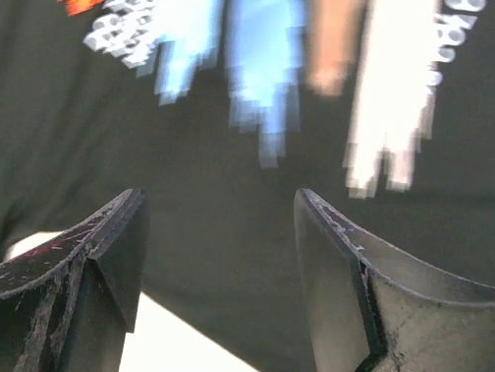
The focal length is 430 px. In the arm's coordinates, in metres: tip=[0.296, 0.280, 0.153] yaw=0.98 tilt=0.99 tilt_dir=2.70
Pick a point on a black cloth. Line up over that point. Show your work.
Black cloth: pixel (46, 131)
Going straight down, the gripper lands at: (264, 191)
Gap right in the picture ≈ -0.163 m
Gap up in the picture ≈ 0.044 m
Picture right, in the arm's axes = (cos(yaw), sin(yaw)) = (cos(0.98), sin(0.98)) = (0.557, 0.830)
Picture up, in the arm's axes = (-sin(yaw), cos(yaw)) = (-0.830, 0.557)
Move = gap right × picture right + gap up × picture up = -0.163 × (0.557, 0.830) + 0.044 × (-0.830, 0.557) = (-0.127, -0.111) m
Goal = tip + move = (0.296, 0.280) + (-0.127, -0.111) = (0.169, 0.169) m
Length of the move = √((-0.127)² + (-0.111)²) = 0.169 m
Lined up to begin with (within 0.02 m)? 0.169 ≥ 0.02, so no
